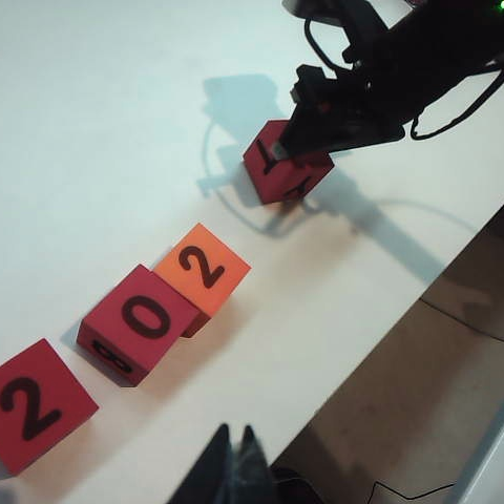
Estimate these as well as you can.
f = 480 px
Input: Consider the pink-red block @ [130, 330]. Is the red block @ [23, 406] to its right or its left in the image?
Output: Left.
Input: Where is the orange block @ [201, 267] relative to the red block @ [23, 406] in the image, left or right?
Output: Right.
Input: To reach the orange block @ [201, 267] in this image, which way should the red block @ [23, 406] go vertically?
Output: Up.
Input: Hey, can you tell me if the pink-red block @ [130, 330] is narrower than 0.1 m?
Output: Yes.
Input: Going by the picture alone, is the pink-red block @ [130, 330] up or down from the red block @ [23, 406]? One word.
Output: Up.
